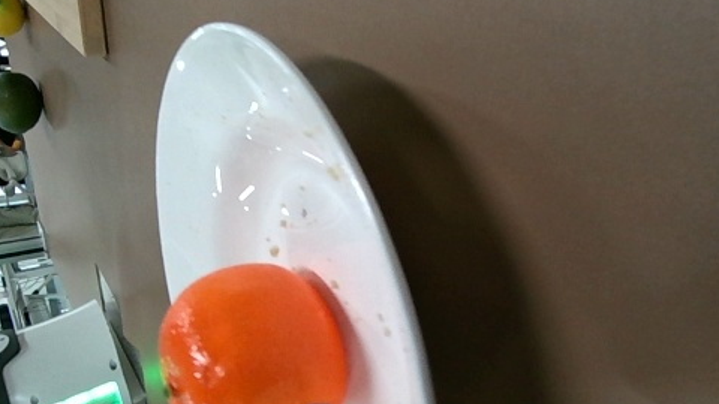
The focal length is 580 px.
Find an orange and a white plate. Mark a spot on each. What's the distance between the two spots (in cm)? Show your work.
Orange: at (250, 340), depth ~ 18.7 cm
White plate: at (261, 183), depth ~ 23.7 cm
Gap across the image ~ 5.6 cm
Depth gap = 23.7 - 18.7 = 5.0 cm
Distance = sqrt(gap across the image**2 + depth gap**2) = sqrt(5.6**2 + 5.0**2) = 7.5 cm
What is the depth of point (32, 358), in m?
0.60
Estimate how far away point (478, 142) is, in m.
0.15
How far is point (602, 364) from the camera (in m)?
0.13
